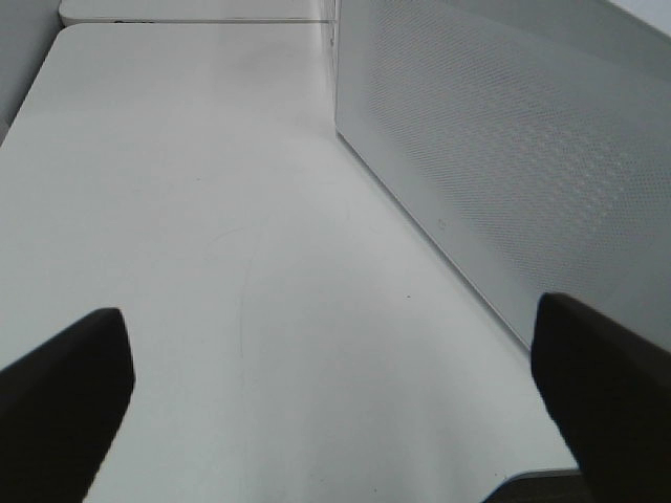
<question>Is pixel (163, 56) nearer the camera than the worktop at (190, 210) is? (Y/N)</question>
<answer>N</answer>
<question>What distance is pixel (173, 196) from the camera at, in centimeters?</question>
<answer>approx. 49cm</answer>
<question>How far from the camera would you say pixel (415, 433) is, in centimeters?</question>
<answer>approx. 35cm</answer>
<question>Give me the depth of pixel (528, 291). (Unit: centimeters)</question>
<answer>approx. 36cm</answer>
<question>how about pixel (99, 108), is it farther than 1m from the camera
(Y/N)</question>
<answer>N</answer>
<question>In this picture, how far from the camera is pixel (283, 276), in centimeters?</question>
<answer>approx. 43cm</answer>
